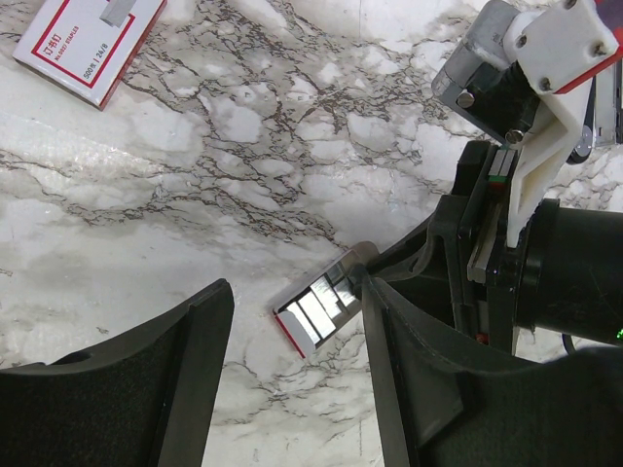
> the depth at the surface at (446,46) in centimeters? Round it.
28 cm
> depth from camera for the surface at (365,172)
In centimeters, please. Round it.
27 cm
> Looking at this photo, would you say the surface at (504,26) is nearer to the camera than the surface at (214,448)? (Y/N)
Y
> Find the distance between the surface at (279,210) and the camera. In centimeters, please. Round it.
24 cm
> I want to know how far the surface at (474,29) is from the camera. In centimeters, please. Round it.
12 cm
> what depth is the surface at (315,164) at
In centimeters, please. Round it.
25 cm
